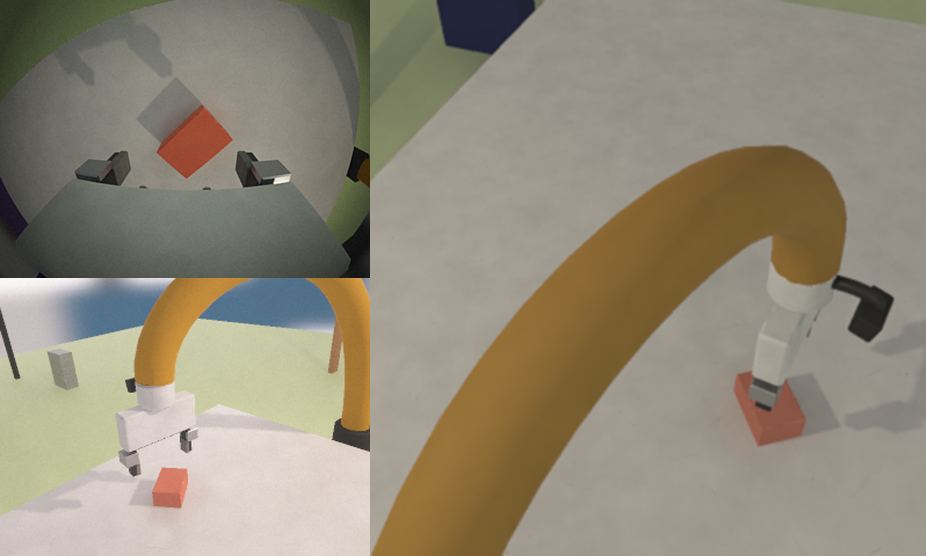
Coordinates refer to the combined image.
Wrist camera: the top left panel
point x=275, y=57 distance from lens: 15.9 cm
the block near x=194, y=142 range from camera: 17.0 cm
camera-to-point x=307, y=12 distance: 12.2 cm
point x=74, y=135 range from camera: 21.2 cm
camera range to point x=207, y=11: 14.5 cm
